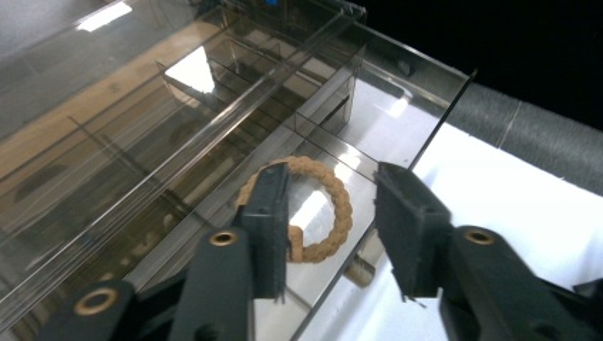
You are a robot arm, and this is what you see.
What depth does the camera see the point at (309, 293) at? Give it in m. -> 0.199
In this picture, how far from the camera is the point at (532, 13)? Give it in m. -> 0.877
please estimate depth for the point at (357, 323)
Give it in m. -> 0.190
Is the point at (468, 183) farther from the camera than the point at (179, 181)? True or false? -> True
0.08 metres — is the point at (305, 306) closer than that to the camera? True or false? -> False
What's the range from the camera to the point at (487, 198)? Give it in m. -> 0.233
